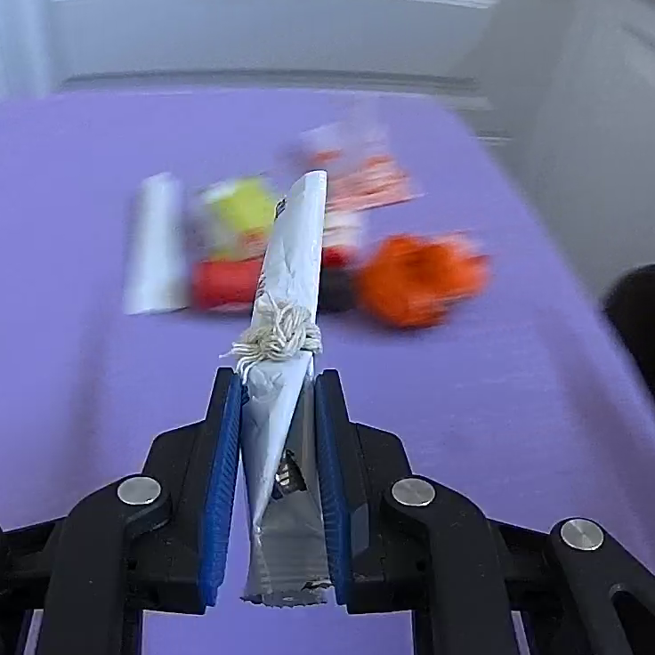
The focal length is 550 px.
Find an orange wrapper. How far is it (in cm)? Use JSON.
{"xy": [415, 284], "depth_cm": 22.8}
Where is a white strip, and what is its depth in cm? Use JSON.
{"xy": [154, 257], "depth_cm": 26.4}
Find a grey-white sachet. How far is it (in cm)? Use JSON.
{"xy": [292, 284], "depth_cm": 13.3}
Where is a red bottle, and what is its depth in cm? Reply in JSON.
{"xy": [224, 284], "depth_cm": 23.2}
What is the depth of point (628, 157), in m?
0.584
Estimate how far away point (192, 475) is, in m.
0.082
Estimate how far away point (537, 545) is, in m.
0.067
